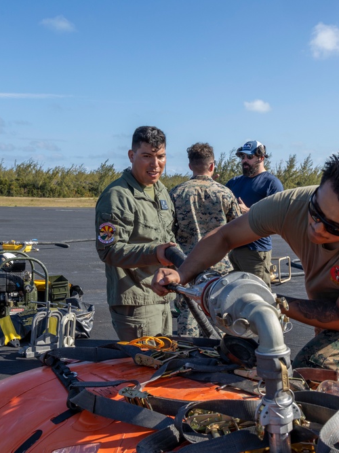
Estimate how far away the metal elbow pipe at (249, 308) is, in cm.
174.2
